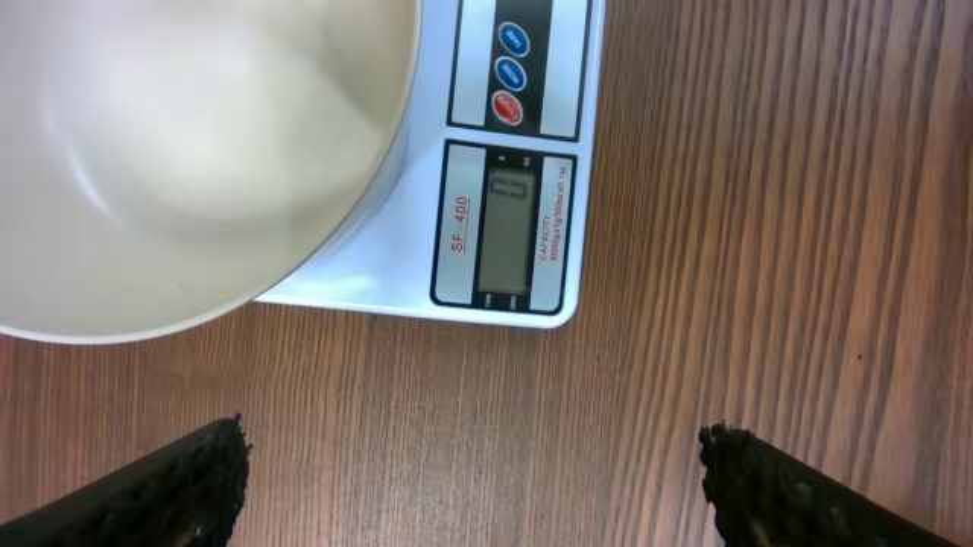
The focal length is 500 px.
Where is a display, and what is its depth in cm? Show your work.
Pixel: (505, 249)
Opposite edges: (502, 292), (513, 169)
Apparent size = √((513 − 502)² + (292 − 169)²) = 123 px
Real size ≈ 5.1 cm
Depth = focal length × real size ÷ apparent size = 500 × 5.1 ÷ 123 = 20.7 cm
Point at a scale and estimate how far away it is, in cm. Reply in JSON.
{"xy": [467, 249], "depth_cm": 20.3}
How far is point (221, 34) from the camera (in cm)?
18.4
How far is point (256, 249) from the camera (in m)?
0.177
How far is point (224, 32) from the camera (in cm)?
18.4
